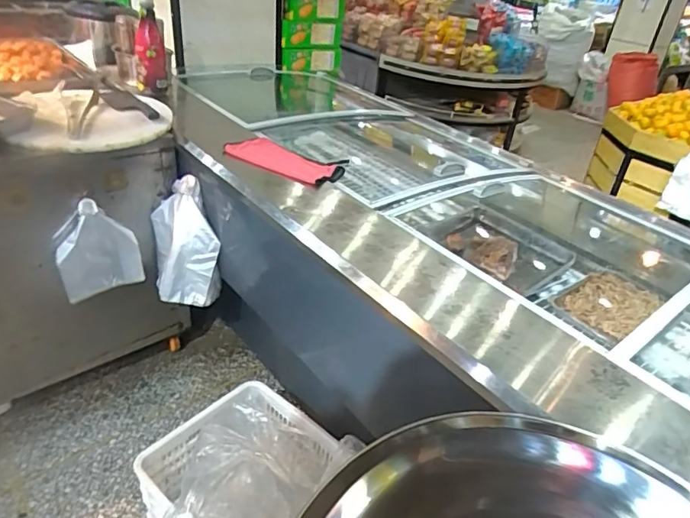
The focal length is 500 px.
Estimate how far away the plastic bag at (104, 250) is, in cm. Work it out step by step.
Edge pixels: (82, 198), (112, 289)
True span ≈ 25.3 cm
Span in pixels = √((112 − 82)² + (289 − 198)²) = 96 px
Depth = focal length × true span / span in pixels = 500 × 25.3 / 96 = 131.8 cm
